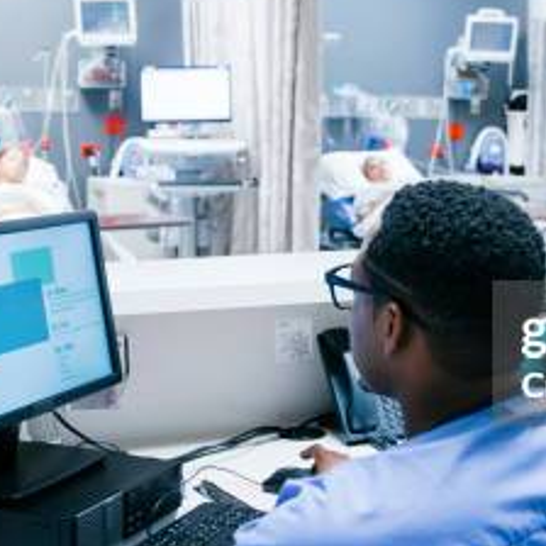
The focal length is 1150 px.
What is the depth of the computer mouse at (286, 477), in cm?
185.9
